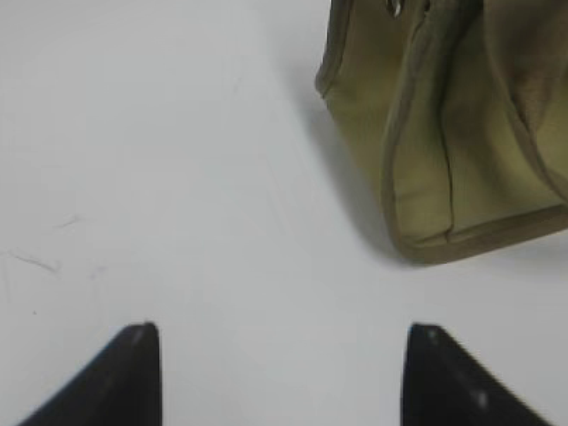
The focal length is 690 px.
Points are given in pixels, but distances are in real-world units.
point-to-point distance the spot at pixel (x=147, y=38)–the spot at pixel (x=564, y=88) - 12.2 inches
the spot at pixel (x=515, y=86) z distance from camera - 12.8 inches
camera-to-spot at pixel (x=265, y=340) distance - 14.8 inches
